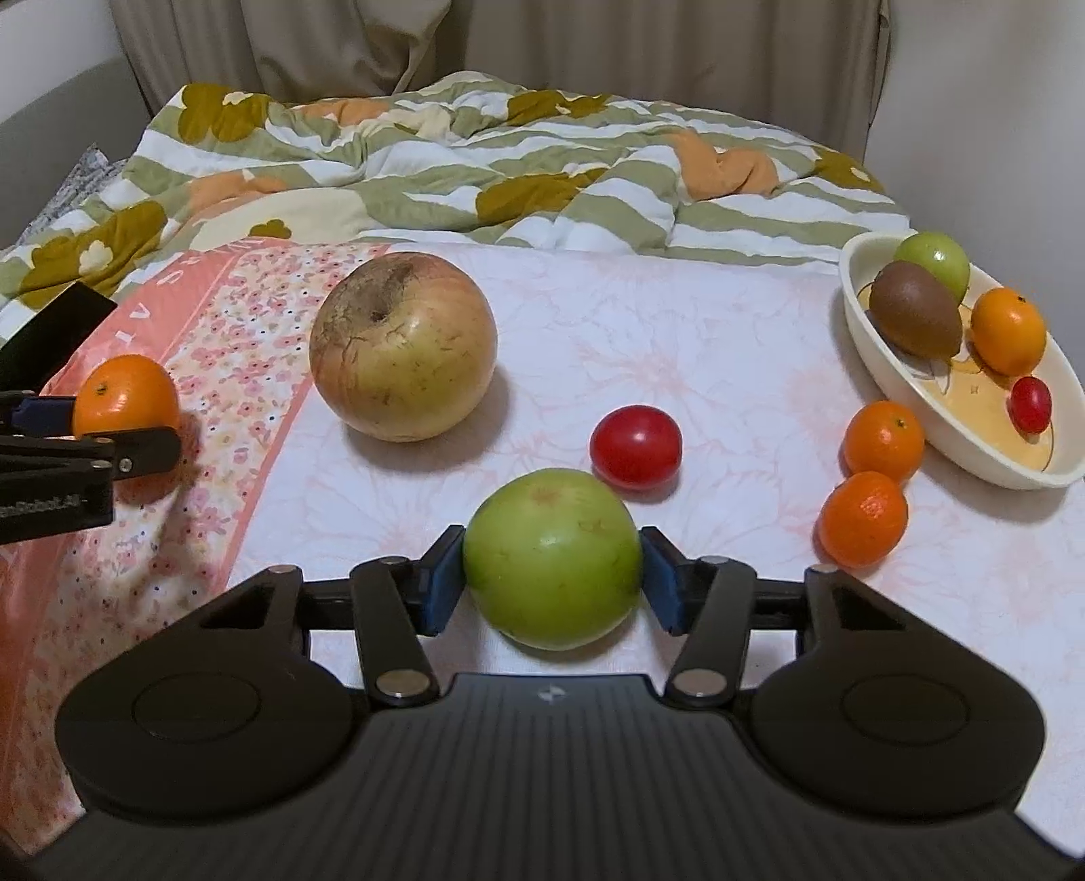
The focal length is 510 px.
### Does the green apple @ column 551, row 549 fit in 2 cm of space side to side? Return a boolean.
False

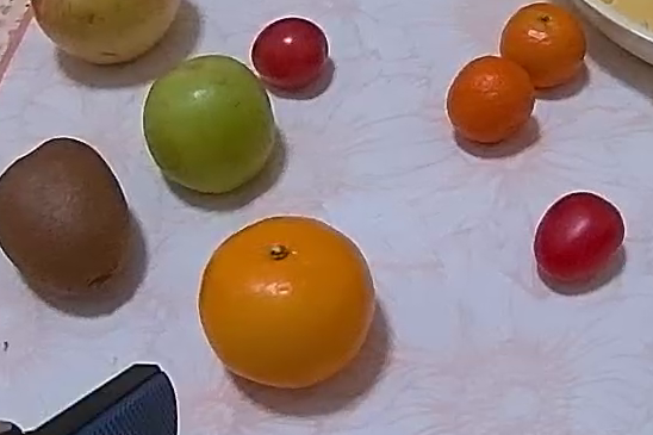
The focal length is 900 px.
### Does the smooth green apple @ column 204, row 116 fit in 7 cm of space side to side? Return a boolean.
True

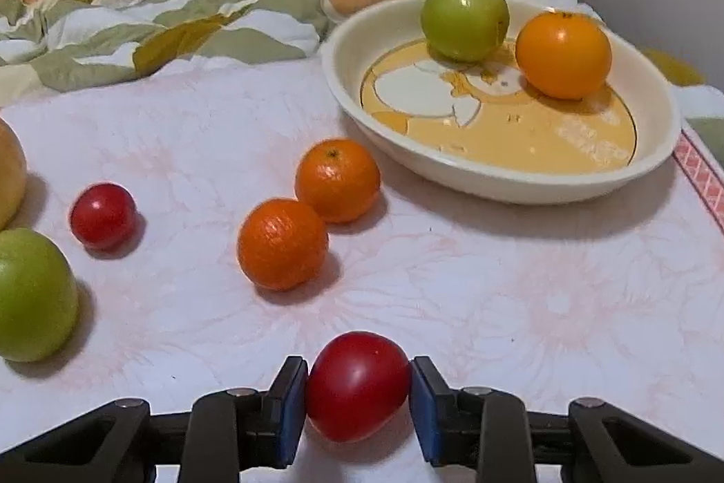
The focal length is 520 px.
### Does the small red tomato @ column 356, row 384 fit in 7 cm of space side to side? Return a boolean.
True

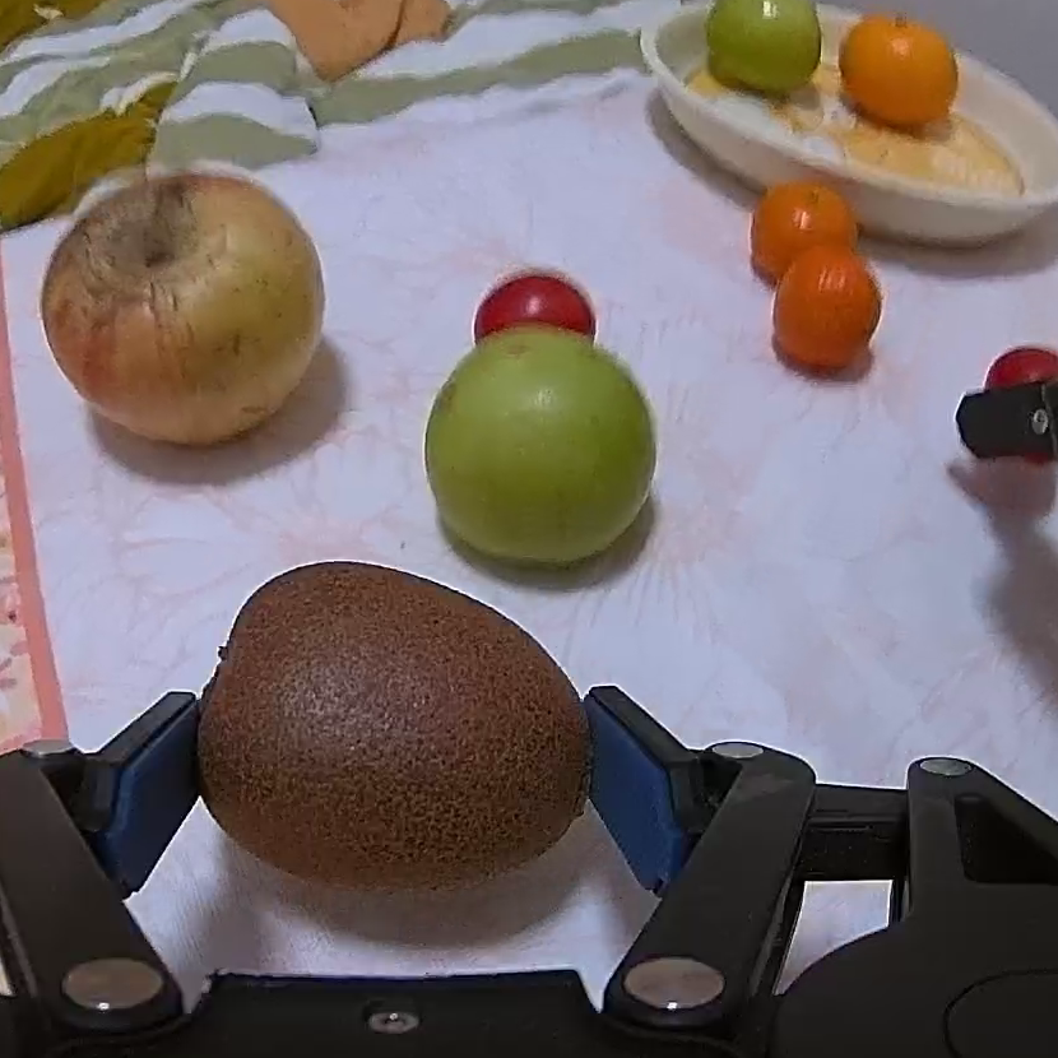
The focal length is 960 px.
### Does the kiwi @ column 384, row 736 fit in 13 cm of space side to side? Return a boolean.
True

